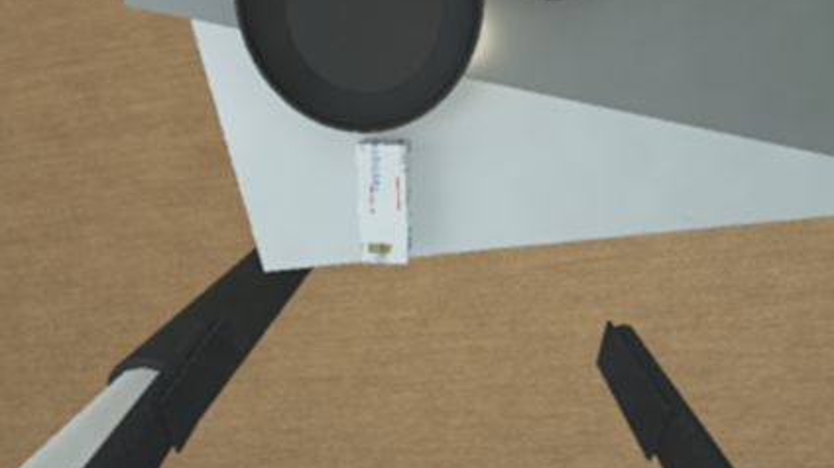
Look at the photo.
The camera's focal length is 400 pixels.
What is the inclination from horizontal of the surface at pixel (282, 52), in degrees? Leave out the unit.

31

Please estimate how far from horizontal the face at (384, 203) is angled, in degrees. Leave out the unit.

0

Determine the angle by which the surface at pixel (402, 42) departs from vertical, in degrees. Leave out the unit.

90

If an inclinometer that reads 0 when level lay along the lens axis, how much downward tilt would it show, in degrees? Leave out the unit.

67

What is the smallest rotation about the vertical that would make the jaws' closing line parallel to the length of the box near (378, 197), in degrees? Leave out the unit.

88

